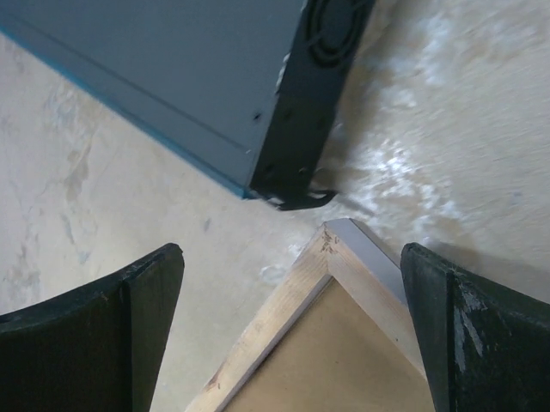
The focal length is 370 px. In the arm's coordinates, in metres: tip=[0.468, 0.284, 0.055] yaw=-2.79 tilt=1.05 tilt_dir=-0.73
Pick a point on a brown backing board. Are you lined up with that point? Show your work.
Brown backing board: at (335, 368)
Spot straight below the gripper: (319, 246)
Offset right in the picture ≈ -0.001 m
Offset up in the picture ≈ -0.060 m
Picture right, in the arm's axes = (cos(yaw), sin(yaw)) = (cos(-2.79), sin(-2.79)) = (-0.939, -0.344)
Picture up, in the arm's axes = (-sin(yaw), cos(yaw)) = (0.344, -0.939)
Move = offset right * picture right + offset up * picture up = -0.001 * (-0.939, -0.344) + (-0.060) * (0.344, -0.939) = (-0.020, 0.057) m
Goal = tip + move = (0.468, 0.284) + (-0.020, 0.057) = (0.448, 0.341) m
Length of the move = sqrt((-0.020)^2 + 0.057^2) = 0.060 m
Lined up (within 0.02 m)? 0.060 >= 0.02, so no
